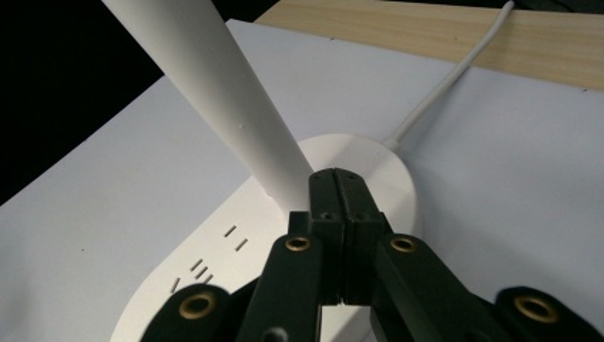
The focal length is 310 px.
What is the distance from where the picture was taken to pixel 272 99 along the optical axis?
28.1 centimetres

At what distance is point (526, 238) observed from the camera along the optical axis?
0.137 m

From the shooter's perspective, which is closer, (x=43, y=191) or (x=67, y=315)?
(x=67, y=315)

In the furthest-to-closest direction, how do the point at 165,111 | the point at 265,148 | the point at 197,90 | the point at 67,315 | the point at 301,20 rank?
1. the point at 301,20
2. the point at 165,111
3. the point at 67,315
4. the point at 265,148
5. the point at 197,90

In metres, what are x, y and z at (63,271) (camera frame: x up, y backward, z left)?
(-0.083, -0.252, 0.195)

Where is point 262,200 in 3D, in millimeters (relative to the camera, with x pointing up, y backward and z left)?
(-16, -170, 21)

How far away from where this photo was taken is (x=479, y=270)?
0.450 feet

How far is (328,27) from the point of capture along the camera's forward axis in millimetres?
352

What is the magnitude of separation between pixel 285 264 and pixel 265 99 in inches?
2.37

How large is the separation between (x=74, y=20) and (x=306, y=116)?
14.18 inches

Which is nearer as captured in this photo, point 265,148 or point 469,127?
point 265,148

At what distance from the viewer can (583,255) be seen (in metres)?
0.126

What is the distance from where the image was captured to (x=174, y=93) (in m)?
0.366

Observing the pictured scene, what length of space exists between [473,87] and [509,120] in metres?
0.035

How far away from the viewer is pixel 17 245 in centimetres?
30.2

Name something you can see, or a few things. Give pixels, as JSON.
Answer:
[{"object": "white cord", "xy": [440, 89]}]

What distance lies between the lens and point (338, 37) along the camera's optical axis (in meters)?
0.331

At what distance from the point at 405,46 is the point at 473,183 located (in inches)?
6.52
